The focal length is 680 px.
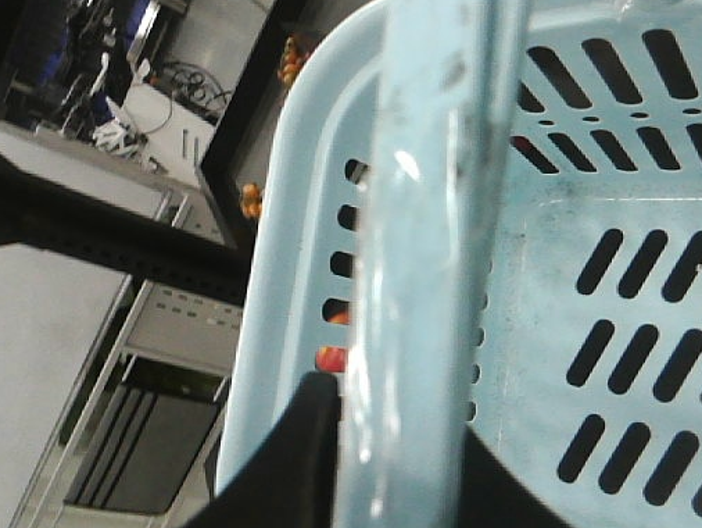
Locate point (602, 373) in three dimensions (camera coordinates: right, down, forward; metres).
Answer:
(0.108, 0.047, 0.295)

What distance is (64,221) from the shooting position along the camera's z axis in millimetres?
924

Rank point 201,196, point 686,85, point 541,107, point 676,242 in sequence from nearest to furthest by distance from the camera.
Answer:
1. point 686,85
2. point 541,107
3. point 676,242
4. point 201,196

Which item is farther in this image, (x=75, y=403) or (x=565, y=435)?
(x=75, y=403)

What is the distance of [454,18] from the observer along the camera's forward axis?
7.8 cm

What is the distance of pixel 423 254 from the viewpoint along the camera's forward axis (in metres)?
0.08

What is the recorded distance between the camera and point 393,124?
8.1 centimetres

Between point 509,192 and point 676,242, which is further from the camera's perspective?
point 509,192

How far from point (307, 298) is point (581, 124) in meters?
0.12

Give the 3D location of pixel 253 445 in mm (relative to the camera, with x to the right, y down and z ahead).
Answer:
(-33, 62, 238)

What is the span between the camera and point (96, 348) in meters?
1.75

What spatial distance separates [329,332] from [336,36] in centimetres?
9.9

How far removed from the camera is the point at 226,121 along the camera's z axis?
1.69 metres

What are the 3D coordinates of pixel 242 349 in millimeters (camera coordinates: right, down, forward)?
(-36, 28, 227)

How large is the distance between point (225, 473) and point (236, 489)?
6.42 inches

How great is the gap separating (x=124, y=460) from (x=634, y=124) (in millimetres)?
1895

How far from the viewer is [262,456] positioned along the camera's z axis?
0.09m

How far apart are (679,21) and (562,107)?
0.194 ft

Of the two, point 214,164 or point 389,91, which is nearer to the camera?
point 389,91

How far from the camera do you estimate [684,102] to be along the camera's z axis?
21.9cm

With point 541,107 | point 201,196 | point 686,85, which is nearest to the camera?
point 686,85

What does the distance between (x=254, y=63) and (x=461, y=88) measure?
5.425 feet

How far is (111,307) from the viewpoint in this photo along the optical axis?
171.7cm
